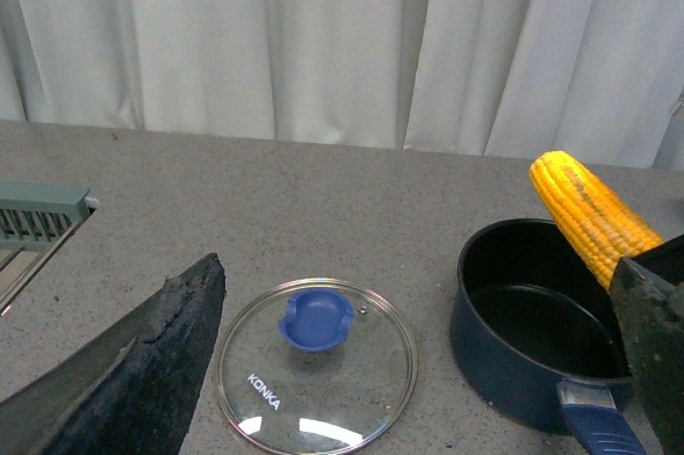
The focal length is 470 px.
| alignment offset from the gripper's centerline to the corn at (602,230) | 6in to the right, then 5in down. |
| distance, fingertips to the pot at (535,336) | 15in. |
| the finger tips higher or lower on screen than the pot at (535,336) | Higher. |
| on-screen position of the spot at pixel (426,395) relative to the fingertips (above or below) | Below. |
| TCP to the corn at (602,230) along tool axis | 7in. |
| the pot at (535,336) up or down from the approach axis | Down. |
